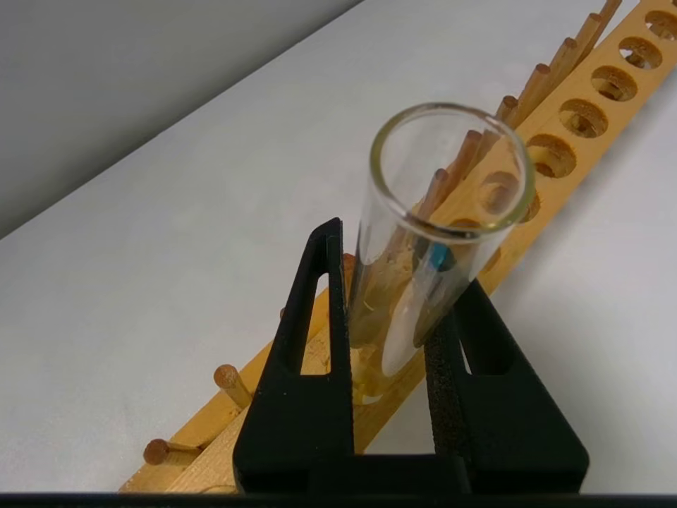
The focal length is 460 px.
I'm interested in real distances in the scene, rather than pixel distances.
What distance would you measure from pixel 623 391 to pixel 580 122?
140mm

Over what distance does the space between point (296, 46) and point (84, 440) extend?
29.4 centimetres

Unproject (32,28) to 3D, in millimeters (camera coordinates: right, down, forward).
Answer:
(-147, -108, 215)

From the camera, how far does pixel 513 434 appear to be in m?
0.069

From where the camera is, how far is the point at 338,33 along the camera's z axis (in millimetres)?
356

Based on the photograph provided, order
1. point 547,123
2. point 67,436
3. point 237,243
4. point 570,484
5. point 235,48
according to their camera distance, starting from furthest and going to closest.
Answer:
1. point 235,48
2. point 237,243
3. point 67,436
4. point 547,123
5. point 570,484

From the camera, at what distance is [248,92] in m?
0.321

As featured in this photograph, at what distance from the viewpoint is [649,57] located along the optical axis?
209mm

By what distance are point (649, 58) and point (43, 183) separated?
33.0 centimetres

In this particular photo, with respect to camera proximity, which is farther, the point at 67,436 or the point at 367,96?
the point at 367,96

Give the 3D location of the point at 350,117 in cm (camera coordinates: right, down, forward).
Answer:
(0.9, -9.5, 31.5)

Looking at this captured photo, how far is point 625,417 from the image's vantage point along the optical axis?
227 millimetres

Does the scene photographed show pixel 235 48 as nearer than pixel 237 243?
No

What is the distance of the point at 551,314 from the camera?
0.826 ft

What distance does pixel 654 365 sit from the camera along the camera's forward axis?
24.0 centimetres

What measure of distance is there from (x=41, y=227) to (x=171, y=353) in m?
0.112

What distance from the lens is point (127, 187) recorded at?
27.7 cm
